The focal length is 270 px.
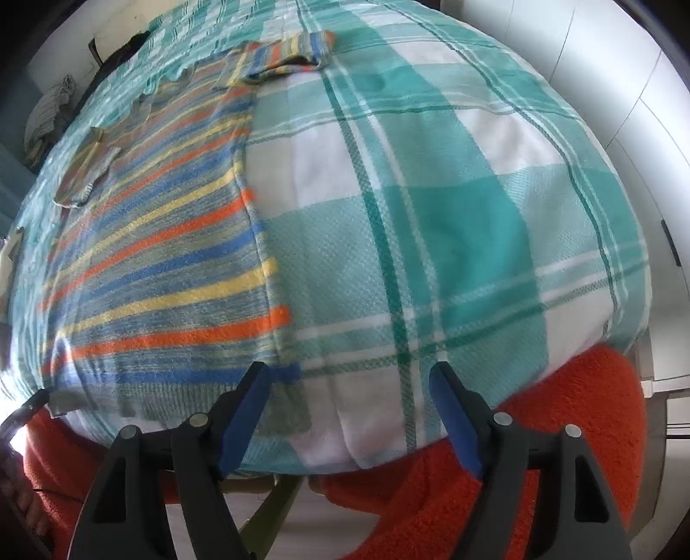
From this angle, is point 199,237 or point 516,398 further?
point 199,237

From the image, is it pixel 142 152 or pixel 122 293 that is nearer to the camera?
pixel 122 293

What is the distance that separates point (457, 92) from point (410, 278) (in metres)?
0.192

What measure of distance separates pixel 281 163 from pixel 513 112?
8.23 inches

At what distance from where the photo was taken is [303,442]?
0.122m

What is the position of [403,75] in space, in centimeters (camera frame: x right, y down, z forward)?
(5.2, -21.3, 18.6)

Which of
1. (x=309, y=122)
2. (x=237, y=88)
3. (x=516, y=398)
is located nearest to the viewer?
(x=516, y=398)

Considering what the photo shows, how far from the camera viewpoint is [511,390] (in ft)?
0.387

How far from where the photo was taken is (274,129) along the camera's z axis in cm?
17.5

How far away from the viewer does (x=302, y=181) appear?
0.153 m

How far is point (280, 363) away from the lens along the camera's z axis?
0.125m

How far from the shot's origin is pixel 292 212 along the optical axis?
14.7 centimetres

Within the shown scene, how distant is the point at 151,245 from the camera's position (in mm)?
155

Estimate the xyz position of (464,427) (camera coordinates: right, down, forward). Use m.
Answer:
(0.037, 0.042, 0.073)

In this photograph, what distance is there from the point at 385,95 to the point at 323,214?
0.136 meters

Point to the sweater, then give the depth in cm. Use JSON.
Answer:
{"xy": [173, 267], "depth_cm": 14.5}

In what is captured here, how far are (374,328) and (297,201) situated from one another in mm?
87

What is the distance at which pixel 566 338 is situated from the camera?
0.116 m
